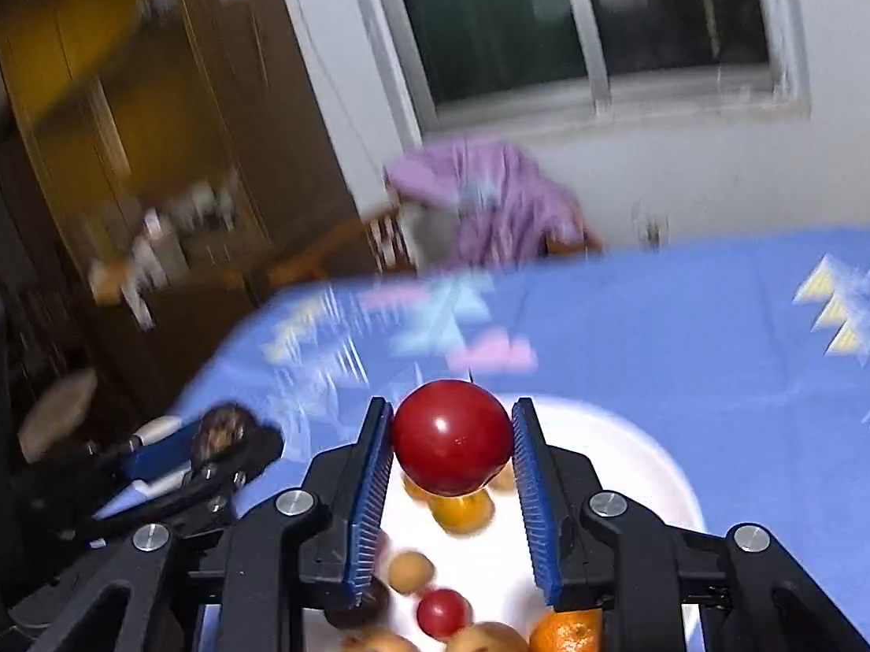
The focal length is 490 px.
What's the actual width across the red cherry tomato at (452, 433)? Report lengths in inches. Round it. Just the number. 1
What's the range from the camera to the white plate at (483, 557)? Report lengths in inches. Round it. Just the number. 11
Between the orange at (561, 642) and the red cherry tomato at (452, 433), which is further from where the shot was taken? orange
Could you tell me how far apart the orange at (561, 642) and the white plate at (483, 557) really are? Report lengths in inches. Round it. Just the number. 4
